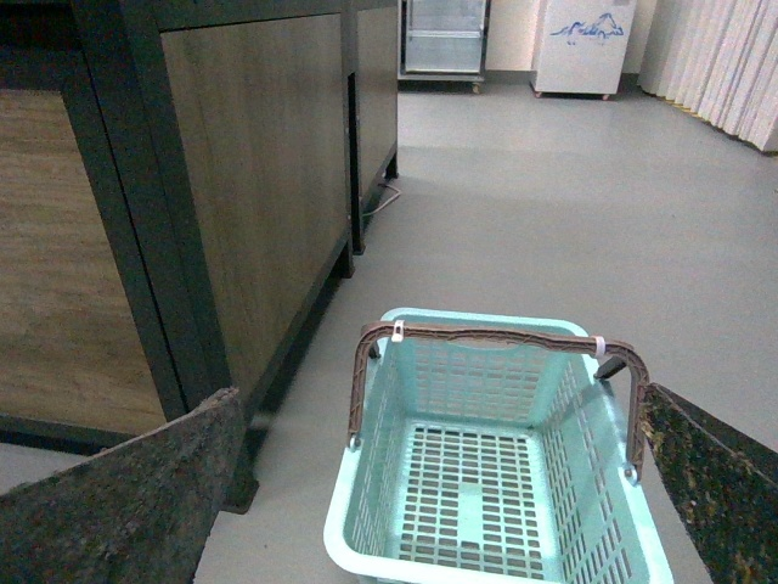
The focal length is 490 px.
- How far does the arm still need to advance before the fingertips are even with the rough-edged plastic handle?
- 11.5 inches
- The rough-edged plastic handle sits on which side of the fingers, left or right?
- right
